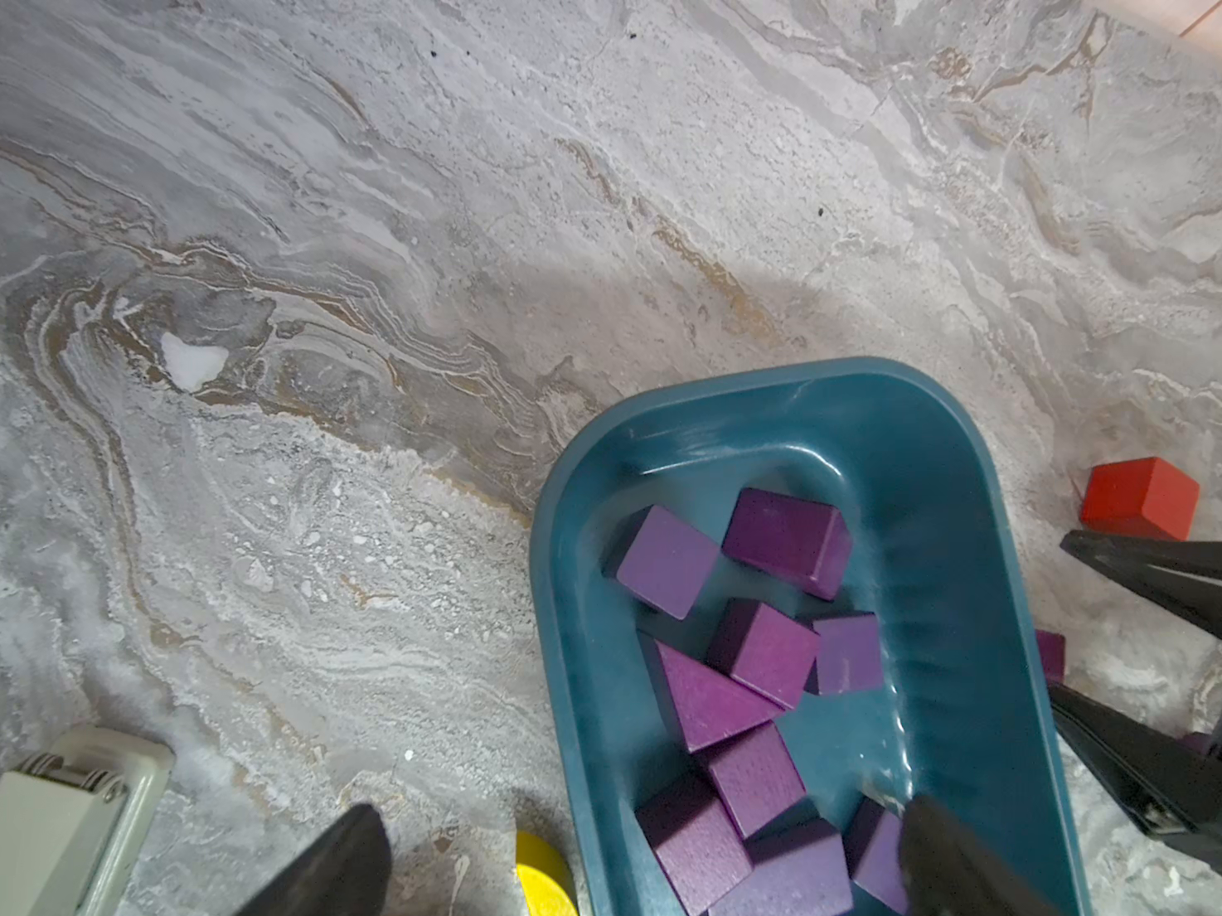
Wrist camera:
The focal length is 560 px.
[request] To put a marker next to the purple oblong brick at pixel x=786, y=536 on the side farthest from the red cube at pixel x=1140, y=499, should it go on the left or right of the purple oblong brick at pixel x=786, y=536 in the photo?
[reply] Left
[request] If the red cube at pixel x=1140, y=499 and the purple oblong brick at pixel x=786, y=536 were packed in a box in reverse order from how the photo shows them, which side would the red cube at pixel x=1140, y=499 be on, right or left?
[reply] Left
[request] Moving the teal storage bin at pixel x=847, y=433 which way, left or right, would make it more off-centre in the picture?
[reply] Right
